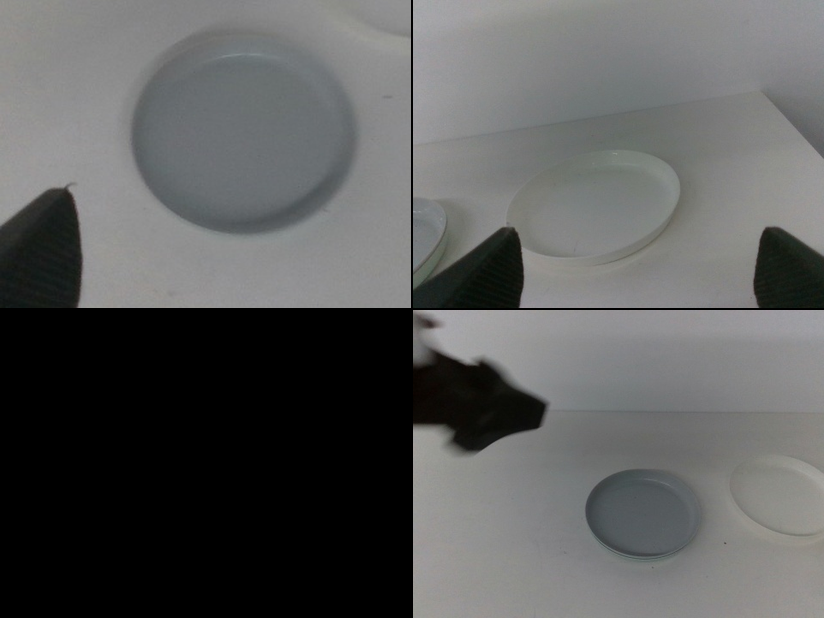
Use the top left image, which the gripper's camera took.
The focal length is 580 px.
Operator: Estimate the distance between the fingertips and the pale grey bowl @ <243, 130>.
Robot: About 38.2cm.
